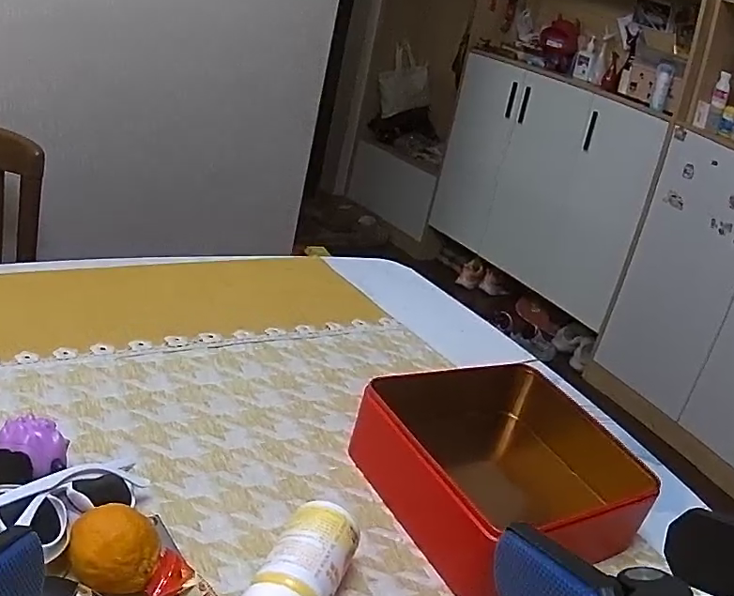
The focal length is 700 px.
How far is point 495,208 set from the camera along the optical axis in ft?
9.19

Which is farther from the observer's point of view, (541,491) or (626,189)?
(626,189)

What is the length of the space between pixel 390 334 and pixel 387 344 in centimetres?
2.3

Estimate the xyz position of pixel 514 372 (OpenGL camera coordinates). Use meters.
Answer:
(0.134, -0.065, -0.625)

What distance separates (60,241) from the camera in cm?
138.8

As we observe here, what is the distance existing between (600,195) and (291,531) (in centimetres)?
222.9

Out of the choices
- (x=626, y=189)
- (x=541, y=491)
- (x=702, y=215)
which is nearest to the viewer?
(x=541, y=491)

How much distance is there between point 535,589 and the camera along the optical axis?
11.7 centimetres

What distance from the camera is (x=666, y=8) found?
7.889ft

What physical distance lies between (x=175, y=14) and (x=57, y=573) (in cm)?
123.8

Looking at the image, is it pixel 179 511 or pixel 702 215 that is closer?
pixel 179 511

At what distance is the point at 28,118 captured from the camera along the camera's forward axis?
123.5 centimetres

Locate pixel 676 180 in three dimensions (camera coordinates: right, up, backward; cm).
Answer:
(102.0, 39.6, -213.1)

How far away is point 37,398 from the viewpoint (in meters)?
0.51

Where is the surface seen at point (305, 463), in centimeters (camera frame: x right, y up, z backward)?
(-4.6, -12.6, -52.6)

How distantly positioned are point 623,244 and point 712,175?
422mm

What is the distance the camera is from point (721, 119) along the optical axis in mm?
2100

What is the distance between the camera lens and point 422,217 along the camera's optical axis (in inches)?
123.94

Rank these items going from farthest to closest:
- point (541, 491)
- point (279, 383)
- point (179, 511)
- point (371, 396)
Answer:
point (279, 383), point (541, 491), point (371, 396), point (179, 511)

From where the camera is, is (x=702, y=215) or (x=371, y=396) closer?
(x=371, y=396)

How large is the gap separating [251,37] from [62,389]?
1115 millimetres

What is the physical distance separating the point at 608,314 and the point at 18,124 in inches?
77.55

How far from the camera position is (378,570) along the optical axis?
0.44 metres
